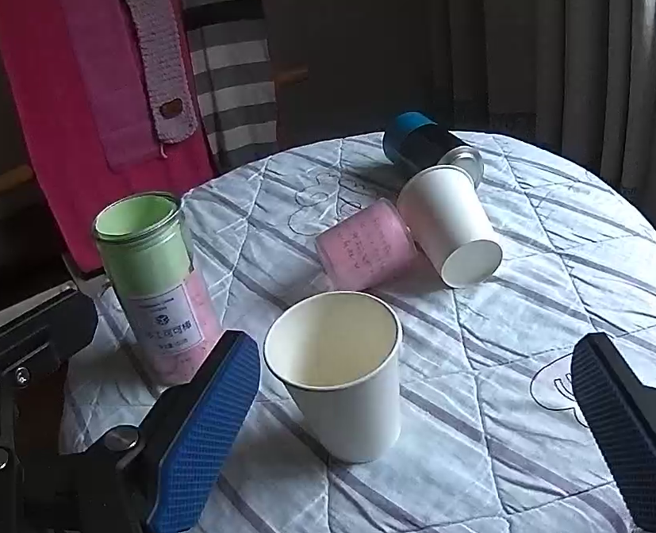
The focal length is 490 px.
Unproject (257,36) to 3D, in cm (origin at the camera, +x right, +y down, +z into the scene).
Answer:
(-19.2, -55.9, 111.1)

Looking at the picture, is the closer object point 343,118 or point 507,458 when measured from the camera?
point 507,458

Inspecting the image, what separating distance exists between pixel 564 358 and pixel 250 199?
1.257ft

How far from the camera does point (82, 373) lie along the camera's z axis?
38.6 cm

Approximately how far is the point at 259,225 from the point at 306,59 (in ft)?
3.609

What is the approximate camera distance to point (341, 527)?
251 mm

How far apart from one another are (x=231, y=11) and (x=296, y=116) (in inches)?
19.12

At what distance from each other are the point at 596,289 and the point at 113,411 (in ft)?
1.281

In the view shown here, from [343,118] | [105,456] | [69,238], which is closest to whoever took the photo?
[105,456]

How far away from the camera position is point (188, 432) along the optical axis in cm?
8.8

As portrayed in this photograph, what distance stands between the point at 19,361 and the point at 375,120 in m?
1.590

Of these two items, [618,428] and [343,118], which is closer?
[618,428]

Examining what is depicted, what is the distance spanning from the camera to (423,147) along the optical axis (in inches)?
18.58

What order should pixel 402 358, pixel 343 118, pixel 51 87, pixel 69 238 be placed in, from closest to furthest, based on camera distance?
pixel 402 358 < pixel 51 87 < pixel 69 238 < pixel 343 118

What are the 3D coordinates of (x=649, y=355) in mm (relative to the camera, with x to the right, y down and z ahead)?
(218, 69, 284)

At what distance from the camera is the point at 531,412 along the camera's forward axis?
0.279m

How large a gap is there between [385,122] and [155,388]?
141.7 centimetres

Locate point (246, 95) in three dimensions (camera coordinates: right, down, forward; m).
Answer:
(-0.215, -0.420, 1.168)

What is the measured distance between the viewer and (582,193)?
44.4cm

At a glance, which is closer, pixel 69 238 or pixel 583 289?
pixel 583 289

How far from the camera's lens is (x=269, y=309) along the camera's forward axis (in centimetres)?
41.0

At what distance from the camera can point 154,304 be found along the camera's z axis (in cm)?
31.6

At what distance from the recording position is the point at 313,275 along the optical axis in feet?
1.424
